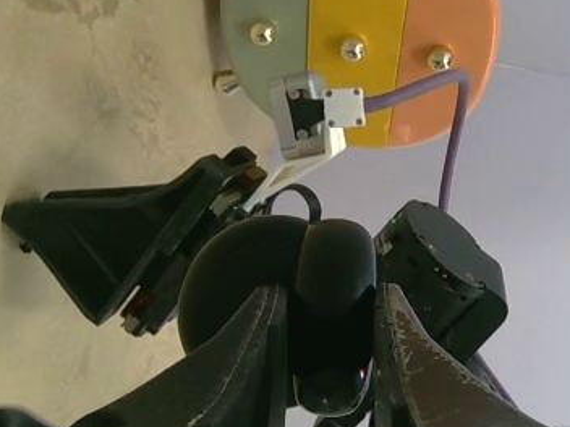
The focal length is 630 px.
### Tell me the distance from the viewpoint to point (546, 256).
A) 86.3 centimeters
B) 169.9 centimeters
A) 86.3 centimeters

### How much distance separates the camera from point (55, 193)?
A) 37.4 centimeters
B) 12.8 centimeters
C) 64.0 centimeters
D) 21.9 centimeters
A) 37.4 centimeters

### Which one's nearer, point (89, 393) or point (494, 249)?
A) point (89, 393)
B) point (494, 249)
A) point (89, 393)

### How far is point (538, 63) from me, looking through this camera?
A) 61.3 centimeters
B) 91.0 centimeters
B) 91.0 centimeters

### How far is point (389, 387) from where the picture was taken?
A) 4.5 centimeters
B) 8.9 centimeters
B) 8.9 centimeters

